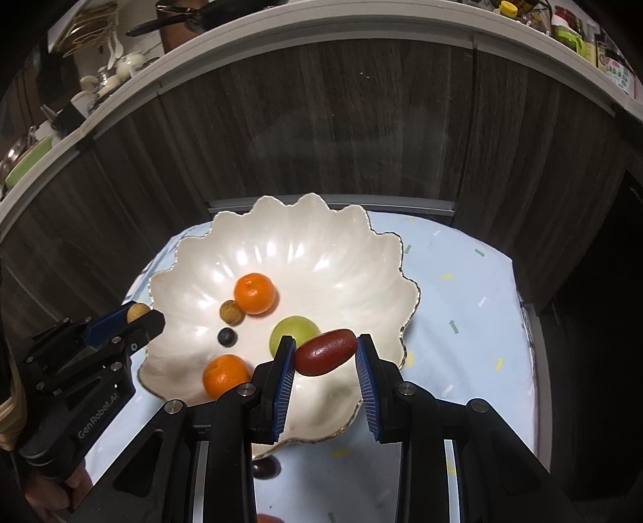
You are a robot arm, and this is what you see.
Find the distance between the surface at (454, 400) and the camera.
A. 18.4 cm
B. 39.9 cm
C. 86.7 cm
A.
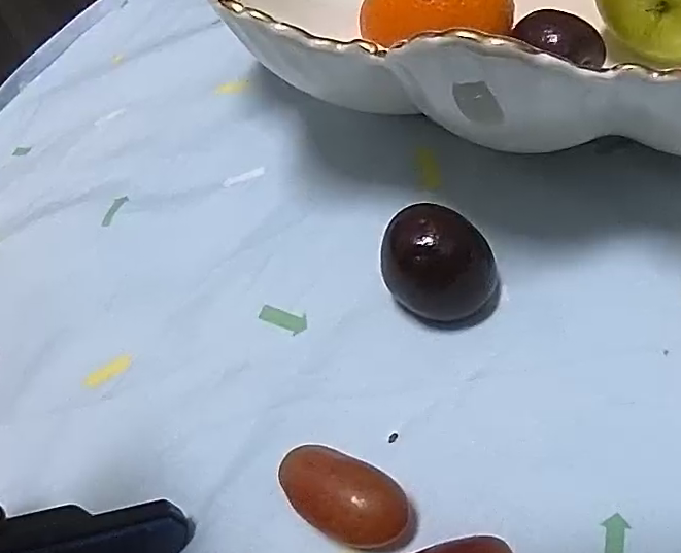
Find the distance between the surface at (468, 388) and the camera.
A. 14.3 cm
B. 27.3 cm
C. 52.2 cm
A.
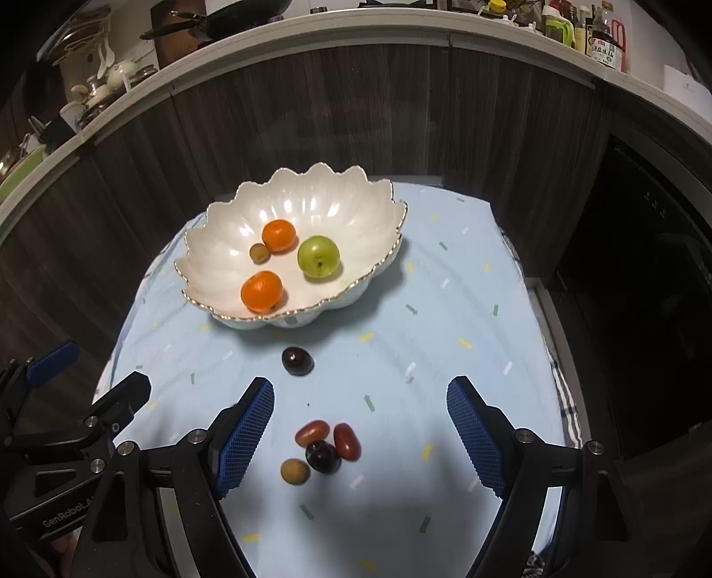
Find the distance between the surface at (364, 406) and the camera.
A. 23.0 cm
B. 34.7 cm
A.
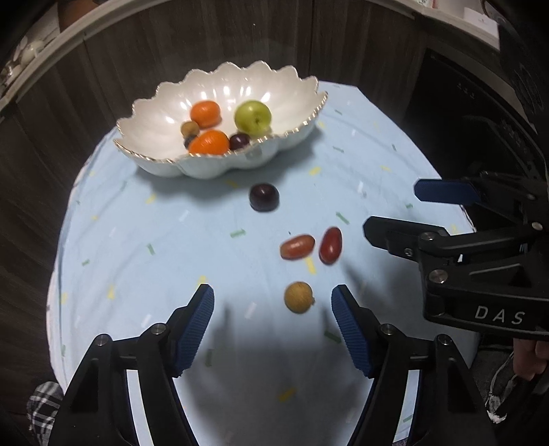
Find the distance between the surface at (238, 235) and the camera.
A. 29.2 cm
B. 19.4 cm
B.
